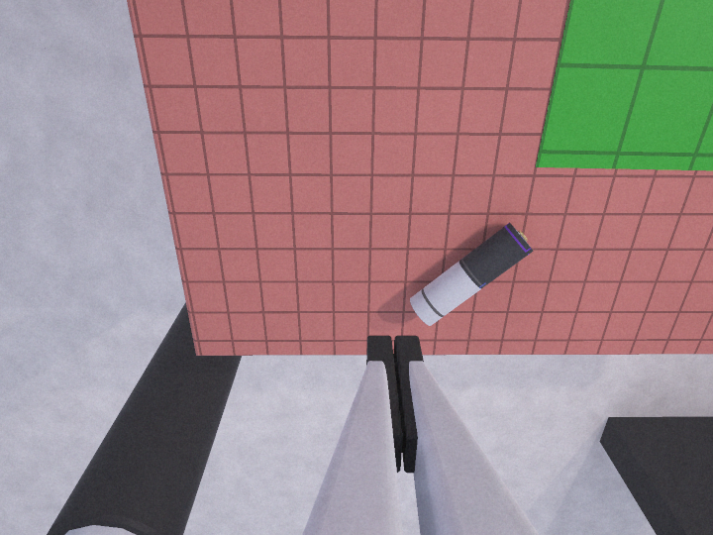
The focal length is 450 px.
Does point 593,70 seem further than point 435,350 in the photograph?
No

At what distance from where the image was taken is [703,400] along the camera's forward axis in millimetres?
1270

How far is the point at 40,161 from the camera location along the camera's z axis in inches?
36.74

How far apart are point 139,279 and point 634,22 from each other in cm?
108.4

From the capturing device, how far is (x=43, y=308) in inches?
43.22

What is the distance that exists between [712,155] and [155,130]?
0.859ft

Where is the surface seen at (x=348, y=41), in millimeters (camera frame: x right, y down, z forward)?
(-4, -96, 192)

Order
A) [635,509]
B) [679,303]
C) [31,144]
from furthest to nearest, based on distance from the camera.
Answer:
[635,509] → [31,144] → [679,303]

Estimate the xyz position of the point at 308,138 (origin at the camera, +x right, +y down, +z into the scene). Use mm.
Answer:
(-22, -60, 210)

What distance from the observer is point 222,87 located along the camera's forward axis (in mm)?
200

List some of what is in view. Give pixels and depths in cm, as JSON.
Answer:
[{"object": "battery", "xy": [470, 274], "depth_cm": 22.6}]

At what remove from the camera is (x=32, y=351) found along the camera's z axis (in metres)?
1.157

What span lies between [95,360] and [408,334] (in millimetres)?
1168

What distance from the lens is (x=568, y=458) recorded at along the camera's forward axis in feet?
4.499

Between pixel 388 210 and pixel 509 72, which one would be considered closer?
pixel 509 72

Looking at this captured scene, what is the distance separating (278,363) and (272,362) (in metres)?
0.016

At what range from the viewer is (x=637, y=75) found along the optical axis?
19.9cm

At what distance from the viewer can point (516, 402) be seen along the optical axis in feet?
4.144
